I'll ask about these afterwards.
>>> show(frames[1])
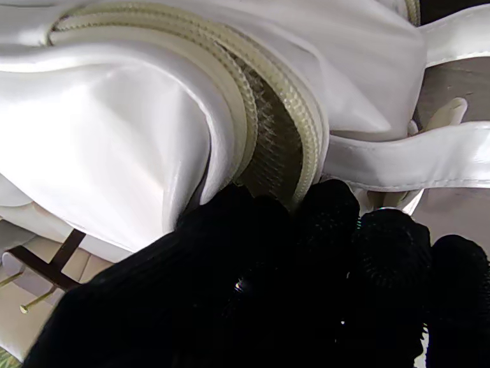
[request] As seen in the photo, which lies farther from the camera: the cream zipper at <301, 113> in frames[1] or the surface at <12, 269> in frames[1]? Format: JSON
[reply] {"estimate": "surface at <12, 269> in frames[1]"}
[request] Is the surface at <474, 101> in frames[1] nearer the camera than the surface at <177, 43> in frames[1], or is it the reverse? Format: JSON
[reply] {"estimate": "surface at <177, 43> in frames[1]"}
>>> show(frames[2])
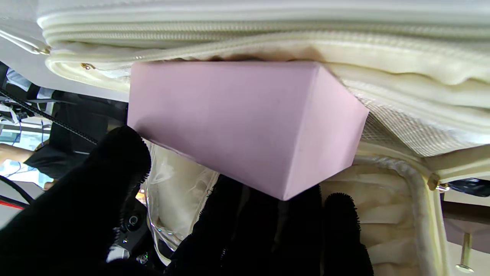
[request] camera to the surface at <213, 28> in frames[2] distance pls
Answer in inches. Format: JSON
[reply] {"estimate_in": 2.5}
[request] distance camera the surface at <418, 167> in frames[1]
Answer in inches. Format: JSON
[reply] {"estimate_in": 5.2}
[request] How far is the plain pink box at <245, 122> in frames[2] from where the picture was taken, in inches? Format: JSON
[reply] {"estimate_in": 2.4}
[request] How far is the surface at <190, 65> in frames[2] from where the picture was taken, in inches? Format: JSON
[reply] {"estimate_in": 2.8}
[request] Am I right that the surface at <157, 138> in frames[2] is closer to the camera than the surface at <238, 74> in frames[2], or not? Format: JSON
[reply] {"estimate": false}
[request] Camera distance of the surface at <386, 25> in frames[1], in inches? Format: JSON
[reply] {"estimate_in": 4.8}
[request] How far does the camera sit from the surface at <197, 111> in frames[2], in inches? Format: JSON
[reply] {"estimate_in": 2.8}
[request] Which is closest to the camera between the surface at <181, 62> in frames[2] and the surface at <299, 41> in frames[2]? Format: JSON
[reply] {"estimate": "surface at <299, 41> in frames[2]"}
